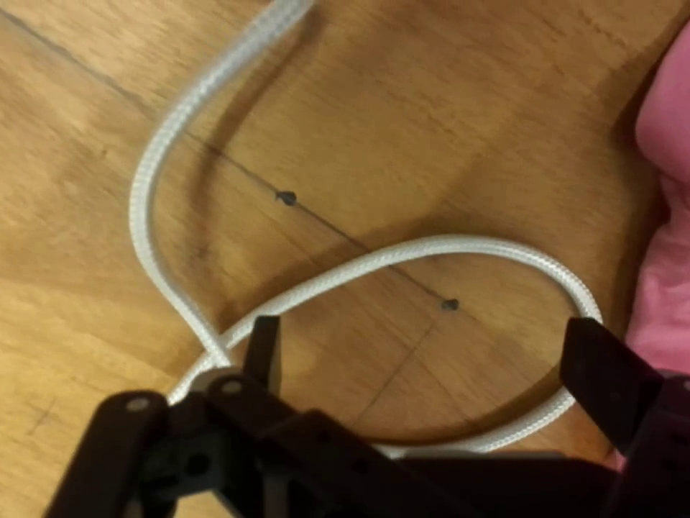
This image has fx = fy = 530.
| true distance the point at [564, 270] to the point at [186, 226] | 126 mm |
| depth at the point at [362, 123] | 162 mm |
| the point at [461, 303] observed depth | 186 mm |
